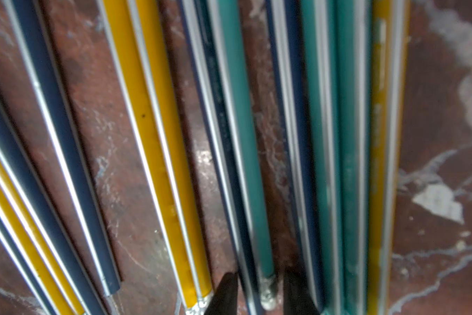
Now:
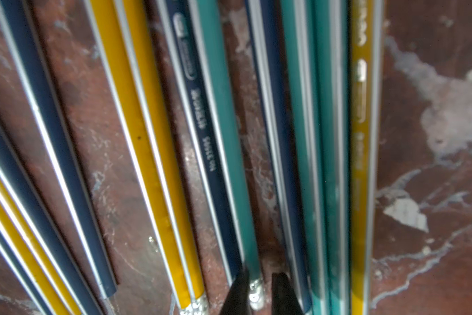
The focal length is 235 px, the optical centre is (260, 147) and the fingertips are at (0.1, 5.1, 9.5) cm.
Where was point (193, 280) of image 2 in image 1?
[200, 276]
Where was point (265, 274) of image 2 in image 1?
[277, 271]
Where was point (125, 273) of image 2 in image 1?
[129, 268]
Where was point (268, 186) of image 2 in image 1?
[283, 171]
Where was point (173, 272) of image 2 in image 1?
[179, 268]
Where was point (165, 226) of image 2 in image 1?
[170, 216]
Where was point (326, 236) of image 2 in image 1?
[342, 227]
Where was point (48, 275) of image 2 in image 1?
[50, 269]
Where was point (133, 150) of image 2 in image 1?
[137, 130]
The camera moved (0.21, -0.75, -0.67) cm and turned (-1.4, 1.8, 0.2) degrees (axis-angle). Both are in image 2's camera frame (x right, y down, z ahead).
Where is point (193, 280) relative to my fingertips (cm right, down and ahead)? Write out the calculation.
Same point in image 1: (200, 276)
Lens distortion: small, but non-square pixels can throw off triangulation
Depth by eye ≈ 10.3 cm
Right of the camera ≈ -2.9 cm
Down from the camera ≈ 5.4 cm
Offset = (right, down, depth) − fingertips = (-2.9, 5.4, 10.3) − (0.1, 5.1, 9.5) = (-3.0, 0.3, 0.8) cm
Between the fingers? maybe
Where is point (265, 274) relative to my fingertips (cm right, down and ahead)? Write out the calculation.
Same point in image 1: (277, 271)
Lens distortion: small, but non-square pixels can throw off triangulation
Depth by eye ≈ 10.3 cm
Right of the camera ≈ 0.2 cm
Down from the camera ≈ 5.2 cm
Offset = (right, down, depth) − fingertips = (0.2, 5.2, 10.3) − (0.1, 5.1, 9.5) = (0.1, 0.1, 0.8) cm
Between the fingers? maybe
